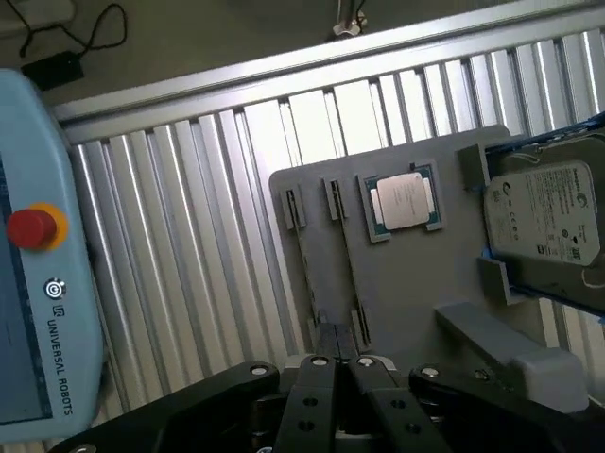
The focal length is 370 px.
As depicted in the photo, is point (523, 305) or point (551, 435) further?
point (523, 305)

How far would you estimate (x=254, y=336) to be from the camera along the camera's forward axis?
1.082 ft

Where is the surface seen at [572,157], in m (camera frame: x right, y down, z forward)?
(0.148, -0.040, 0.201)

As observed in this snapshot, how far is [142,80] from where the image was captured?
1.176m

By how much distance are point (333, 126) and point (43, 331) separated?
290 millimetres

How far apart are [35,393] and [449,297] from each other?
350mm

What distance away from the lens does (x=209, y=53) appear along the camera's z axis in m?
1.159

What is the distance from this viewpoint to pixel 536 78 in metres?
0.317

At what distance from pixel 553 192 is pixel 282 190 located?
18.4 cm

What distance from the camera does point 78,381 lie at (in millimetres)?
294

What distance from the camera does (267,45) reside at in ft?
3.772

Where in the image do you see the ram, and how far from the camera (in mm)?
(348, 260), 317 mm

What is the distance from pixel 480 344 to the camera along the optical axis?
0.773 feet

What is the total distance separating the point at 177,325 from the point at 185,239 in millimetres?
77

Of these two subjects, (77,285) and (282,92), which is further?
(282,92)

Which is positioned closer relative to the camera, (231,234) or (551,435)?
(551,435)

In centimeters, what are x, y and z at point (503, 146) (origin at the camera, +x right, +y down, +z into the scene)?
(14.7, -6.1, 26.9)

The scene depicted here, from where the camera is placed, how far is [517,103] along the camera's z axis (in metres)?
0.323
